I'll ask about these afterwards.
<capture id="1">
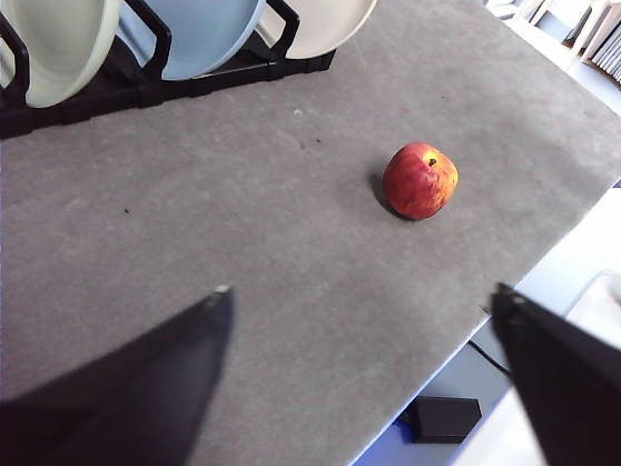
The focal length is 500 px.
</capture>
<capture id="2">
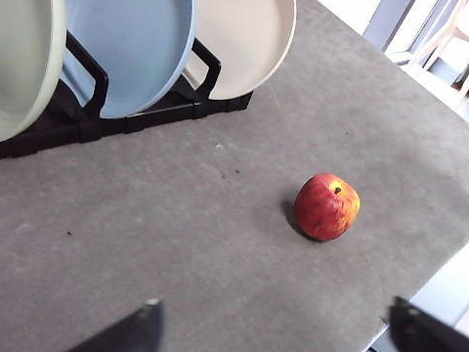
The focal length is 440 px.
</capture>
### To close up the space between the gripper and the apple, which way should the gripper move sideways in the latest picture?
Right

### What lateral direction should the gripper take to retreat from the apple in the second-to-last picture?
Left

